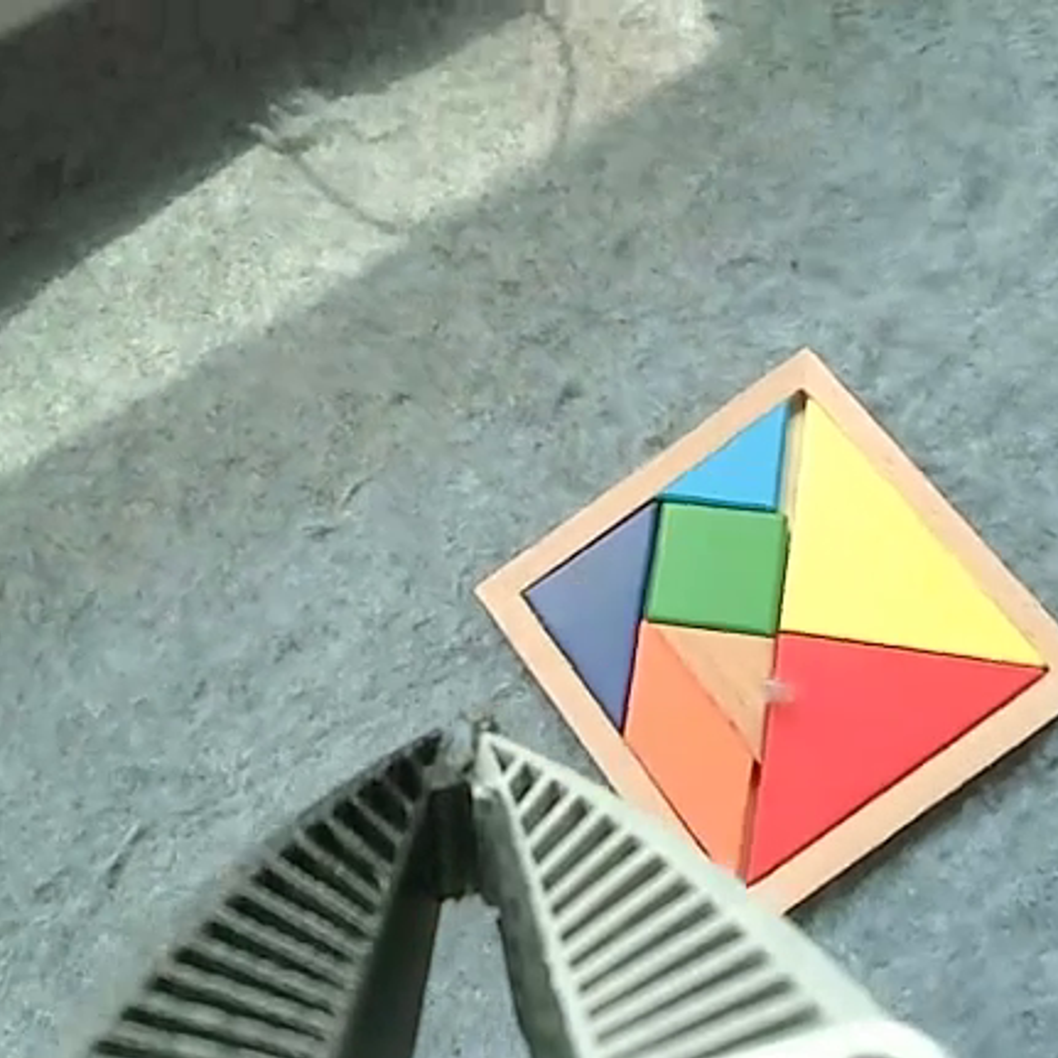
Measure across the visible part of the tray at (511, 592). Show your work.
Physical size ≈ 12.2 cm
Edge pixels: (656, 457), (919, 818)
Apparent size = sqrt((919 - 656)^2 + (818 - 457)^2) = 447 px
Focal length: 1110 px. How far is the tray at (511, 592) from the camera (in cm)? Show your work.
Distance from the camera = focal length * physical size / apparent size = 1110 * 12.2 / 447 = 30.3 cm
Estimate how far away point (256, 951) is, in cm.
9.2
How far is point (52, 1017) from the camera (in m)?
0.322
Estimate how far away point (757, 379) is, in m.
0.334
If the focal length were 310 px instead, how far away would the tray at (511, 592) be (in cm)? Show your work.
Distance from the camera = focal length * physical size / apparent size = 310 * 12.2 / 447 = 8.5 cm
